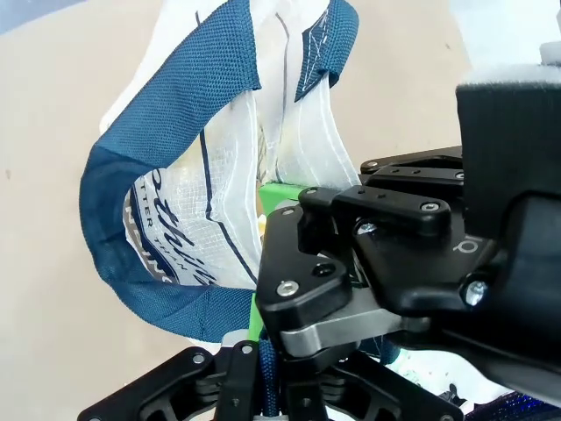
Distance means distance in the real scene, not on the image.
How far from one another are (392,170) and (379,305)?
0.199 feet

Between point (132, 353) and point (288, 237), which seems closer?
point (288, 237)

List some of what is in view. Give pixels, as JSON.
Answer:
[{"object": "navy handle", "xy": [103, 217]}]

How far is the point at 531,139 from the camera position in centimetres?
3.8

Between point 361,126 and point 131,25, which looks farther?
point 361,126

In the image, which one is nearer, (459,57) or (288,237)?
(288,237)

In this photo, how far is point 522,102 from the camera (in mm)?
36

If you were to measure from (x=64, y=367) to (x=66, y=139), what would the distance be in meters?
0.279

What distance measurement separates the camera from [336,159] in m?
0.115

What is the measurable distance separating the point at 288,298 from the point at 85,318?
35.9 cm

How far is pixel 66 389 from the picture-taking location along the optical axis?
0.302m

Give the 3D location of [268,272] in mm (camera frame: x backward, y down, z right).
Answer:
(-79, 11, -5)

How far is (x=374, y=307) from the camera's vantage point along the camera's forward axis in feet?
0.216

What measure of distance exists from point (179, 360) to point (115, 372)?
1.072 ft

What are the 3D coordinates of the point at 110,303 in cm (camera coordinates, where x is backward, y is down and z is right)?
(-32.8, 9.0, -20.8)

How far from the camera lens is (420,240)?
0.240 feet

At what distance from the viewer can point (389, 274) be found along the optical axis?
68 millimetres

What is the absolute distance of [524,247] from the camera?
1.75 inches
